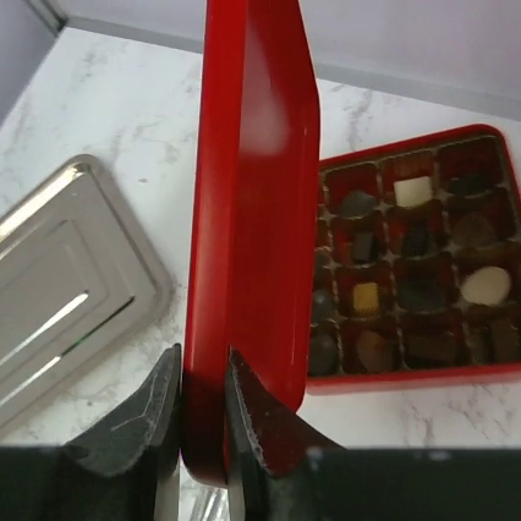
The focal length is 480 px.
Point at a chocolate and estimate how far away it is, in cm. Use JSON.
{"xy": [373, 347], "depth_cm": 35.2}
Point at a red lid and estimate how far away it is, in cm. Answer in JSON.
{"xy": [258, 140], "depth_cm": 16.6}
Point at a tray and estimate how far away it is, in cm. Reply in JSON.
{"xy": [66, 275], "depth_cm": 54.4}
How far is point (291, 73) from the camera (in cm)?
20.9
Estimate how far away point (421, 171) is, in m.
0.378
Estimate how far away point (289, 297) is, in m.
0.220
